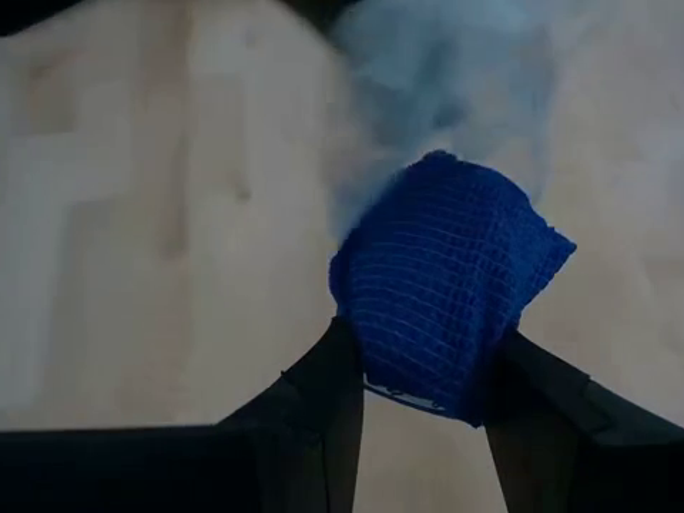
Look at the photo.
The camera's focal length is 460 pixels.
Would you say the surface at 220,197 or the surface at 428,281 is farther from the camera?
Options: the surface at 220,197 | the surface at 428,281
the surface at 220,197
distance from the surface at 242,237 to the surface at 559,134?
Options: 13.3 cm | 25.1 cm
25.1 cm
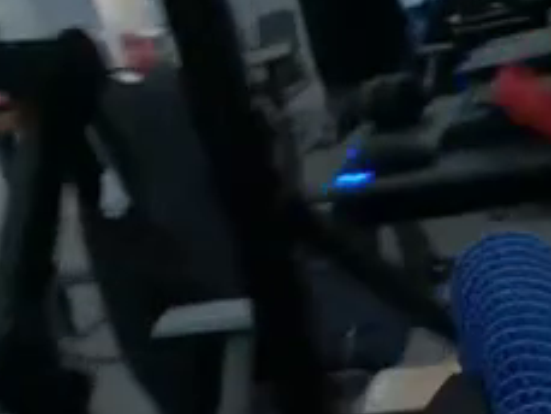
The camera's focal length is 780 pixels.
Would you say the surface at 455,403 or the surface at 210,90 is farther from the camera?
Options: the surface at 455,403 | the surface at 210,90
the surface at 210,90
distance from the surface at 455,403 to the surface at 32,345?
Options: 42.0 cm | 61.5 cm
61.5 cm
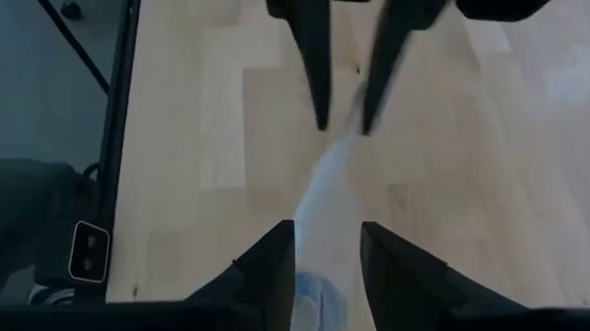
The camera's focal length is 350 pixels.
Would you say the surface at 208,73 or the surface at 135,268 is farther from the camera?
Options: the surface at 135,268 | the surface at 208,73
the surface at 208,73
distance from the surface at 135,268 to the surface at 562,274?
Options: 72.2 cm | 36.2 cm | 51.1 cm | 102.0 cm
36.2 cm
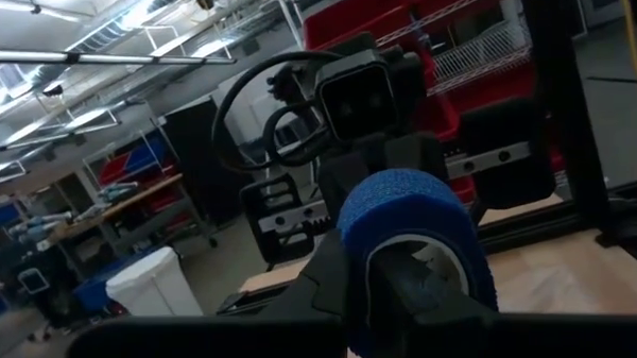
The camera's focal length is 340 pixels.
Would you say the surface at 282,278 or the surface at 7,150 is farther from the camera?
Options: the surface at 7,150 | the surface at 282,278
the surface at 7,150
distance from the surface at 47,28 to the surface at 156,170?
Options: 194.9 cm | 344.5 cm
194.9 cm
